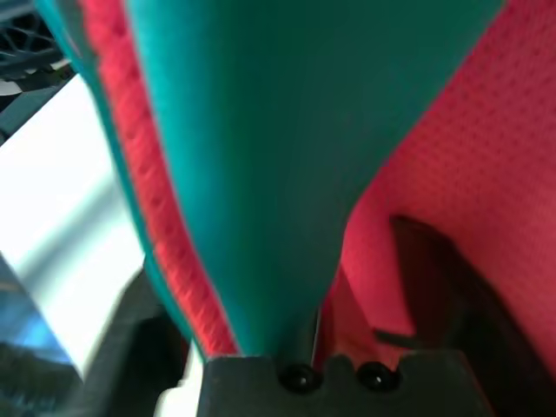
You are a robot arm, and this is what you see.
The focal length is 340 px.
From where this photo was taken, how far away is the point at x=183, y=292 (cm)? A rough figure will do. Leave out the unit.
7
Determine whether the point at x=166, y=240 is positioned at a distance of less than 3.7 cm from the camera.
No
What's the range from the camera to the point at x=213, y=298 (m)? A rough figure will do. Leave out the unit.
0.07
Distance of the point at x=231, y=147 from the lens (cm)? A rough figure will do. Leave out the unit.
6
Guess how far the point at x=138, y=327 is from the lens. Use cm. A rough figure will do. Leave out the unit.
7
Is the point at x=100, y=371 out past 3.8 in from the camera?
No
